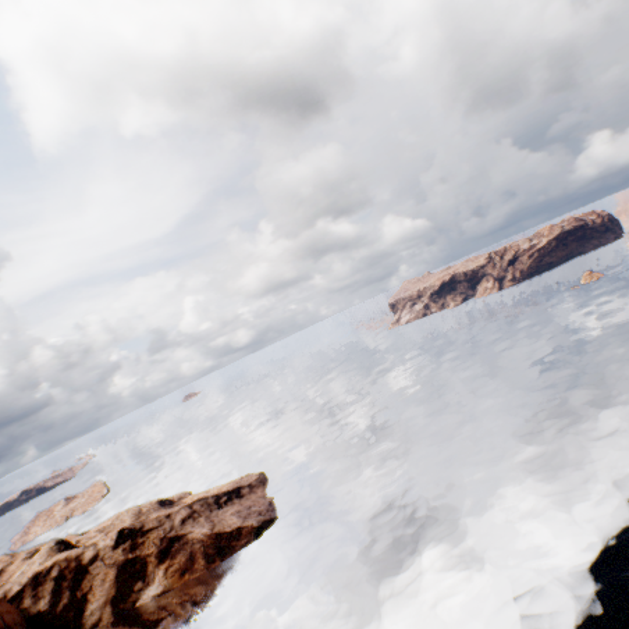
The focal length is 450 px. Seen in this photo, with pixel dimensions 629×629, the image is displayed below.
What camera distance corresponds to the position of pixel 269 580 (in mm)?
53017

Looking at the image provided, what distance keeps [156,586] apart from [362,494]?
31.2 metres

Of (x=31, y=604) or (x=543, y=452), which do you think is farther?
(x=31, y=604)

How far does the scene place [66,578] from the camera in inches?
2566

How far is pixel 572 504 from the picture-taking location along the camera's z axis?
4008cm

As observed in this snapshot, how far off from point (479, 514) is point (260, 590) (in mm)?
27060

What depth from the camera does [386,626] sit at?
37.3 m

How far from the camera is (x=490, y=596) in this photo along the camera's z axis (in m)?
34.8

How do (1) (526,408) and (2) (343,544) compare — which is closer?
(2) (343,544)

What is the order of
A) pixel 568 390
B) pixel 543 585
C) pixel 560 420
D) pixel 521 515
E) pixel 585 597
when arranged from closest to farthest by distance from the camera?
1. pixel 585 597
2. pixel 543 585
3. pixel 521 515
4. pixel 560 420
5. pixel 568 390

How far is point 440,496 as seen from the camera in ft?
172

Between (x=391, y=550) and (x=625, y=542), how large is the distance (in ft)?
75.6

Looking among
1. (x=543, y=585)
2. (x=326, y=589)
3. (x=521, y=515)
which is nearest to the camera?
(x=543, y=585)

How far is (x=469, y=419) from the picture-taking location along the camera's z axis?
69.3 metres

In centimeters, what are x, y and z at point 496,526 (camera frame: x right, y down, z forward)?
(1847, 2169, 4248)

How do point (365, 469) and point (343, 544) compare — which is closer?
point (343, 544)

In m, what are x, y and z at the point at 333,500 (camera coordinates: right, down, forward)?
(3.07, 27.96, 65.10)

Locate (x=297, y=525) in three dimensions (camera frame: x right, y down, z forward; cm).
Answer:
(-219, 3051, 6308)

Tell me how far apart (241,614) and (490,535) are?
28.9 meters

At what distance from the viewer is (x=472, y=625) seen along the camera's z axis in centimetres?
3312

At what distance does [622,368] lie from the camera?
61.3 meters

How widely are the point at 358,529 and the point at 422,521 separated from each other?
29.4ft

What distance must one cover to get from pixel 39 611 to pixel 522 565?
211 feet
